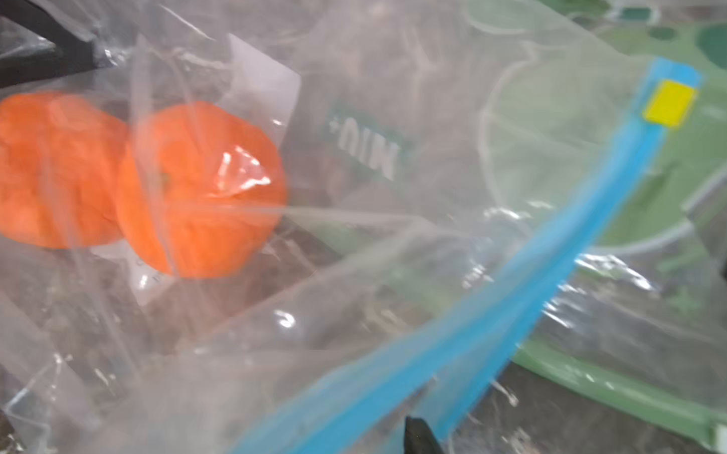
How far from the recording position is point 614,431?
152 mm

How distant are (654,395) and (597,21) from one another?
169 millimetres

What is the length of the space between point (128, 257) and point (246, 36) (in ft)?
0.420

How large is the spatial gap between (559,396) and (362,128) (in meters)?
0.152

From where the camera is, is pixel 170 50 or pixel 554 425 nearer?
pixel 554 425

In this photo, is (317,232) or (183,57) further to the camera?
(183,57)

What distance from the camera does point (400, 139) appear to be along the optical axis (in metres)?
0.168

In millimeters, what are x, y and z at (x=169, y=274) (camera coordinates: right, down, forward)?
(-89, 21, 150)

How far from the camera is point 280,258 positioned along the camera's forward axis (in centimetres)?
16.4

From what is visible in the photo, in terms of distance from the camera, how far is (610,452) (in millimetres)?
150

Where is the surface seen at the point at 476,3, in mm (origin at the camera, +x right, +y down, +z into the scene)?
(59, -108, 183)

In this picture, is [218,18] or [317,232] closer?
[317,232]

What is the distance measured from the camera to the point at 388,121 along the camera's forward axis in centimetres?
17.0

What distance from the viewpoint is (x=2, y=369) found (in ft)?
0.543

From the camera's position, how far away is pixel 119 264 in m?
0.168

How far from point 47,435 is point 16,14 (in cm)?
18.8

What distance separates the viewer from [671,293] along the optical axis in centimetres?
16.3
